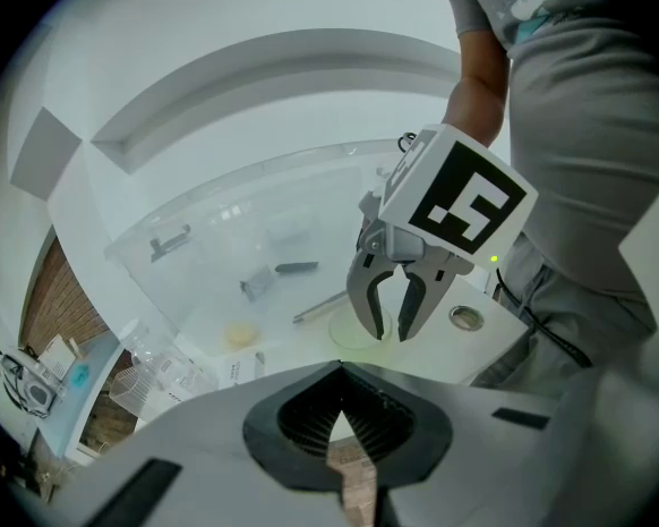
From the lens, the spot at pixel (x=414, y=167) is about 7.4 centimetres away.
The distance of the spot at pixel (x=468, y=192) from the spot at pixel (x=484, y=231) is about 2.8 centimetres.
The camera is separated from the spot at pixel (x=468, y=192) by 7.0 centimetres.
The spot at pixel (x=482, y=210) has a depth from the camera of 7.3 centimetres.
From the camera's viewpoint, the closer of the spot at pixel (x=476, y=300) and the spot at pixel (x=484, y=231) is the spot at pixel (x=484, y=231).
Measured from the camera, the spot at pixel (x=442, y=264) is 12.7 centimetres away.
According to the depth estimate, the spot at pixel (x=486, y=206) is 7.1 centimetres from the camera.
